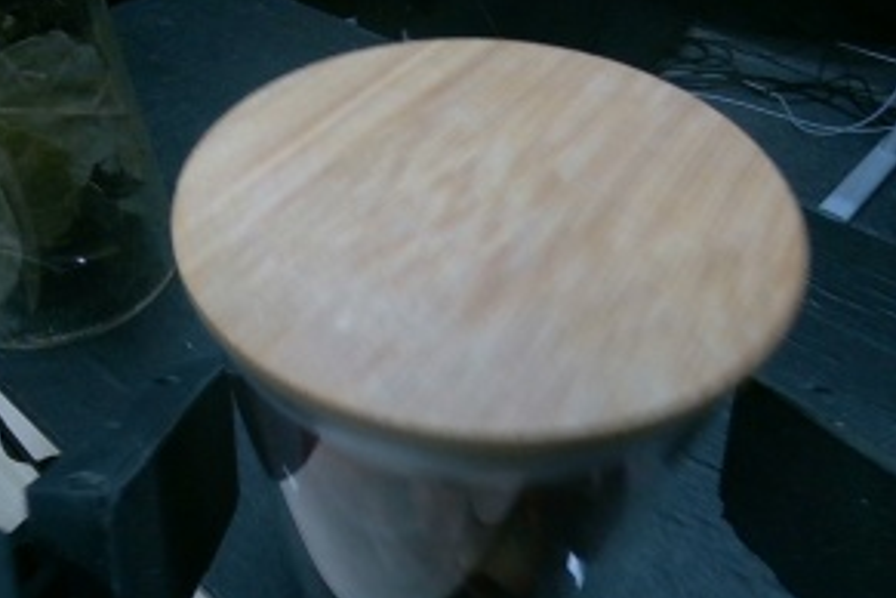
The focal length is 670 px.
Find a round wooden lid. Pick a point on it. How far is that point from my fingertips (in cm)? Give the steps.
Where the fingertips would meet: at (470, 393), depth ~ 11.2 cm
Round wooden lid: at (494, 245), depth ~ 6.7 cm
Forward = object depth - fingertip depth = 6.7 - 11.2 = -4.5 cm
Right of the fingertips ~ -0.1 cm
Down from the fingertips ~ -1.7 cm
Total distance = sqrt(forward**2 + right**2 + down**2) = sqrt((-4.5)**2 + (-0.1)**2 + (-1.7)**2) = 4.8 cm
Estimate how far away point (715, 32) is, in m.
2.028
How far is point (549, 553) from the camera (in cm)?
7.6
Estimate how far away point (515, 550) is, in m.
0.073
